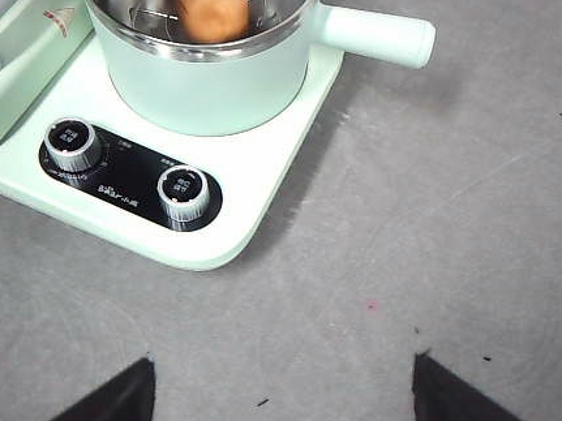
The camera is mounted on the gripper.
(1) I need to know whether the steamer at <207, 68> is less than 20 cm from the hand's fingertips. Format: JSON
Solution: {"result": false}
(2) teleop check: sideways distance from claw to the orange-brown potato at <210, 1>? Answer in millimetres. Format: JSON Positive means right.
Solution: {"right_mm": -47}
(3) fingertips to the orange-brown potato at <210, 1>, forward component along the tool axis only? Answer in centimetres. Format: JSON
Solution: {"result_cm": 31.0}
